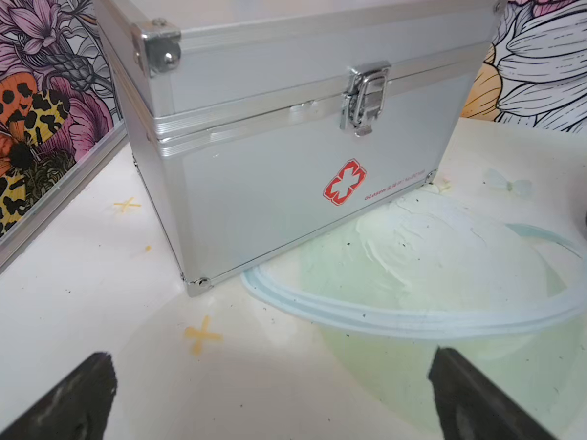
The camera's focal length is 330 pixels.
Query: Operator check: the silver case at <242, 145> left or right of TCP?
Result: Left
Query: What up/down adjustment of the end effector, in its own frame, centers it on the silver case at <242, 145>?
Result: Up 3.0cm
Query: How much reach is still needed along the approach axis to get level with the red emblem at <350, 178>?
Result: Approximately 15.2cm
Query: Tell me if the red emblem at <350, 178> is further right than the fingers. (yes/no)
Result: Yes
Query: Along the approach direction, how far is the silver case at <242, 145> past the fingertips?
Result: Approximately 9.6cm
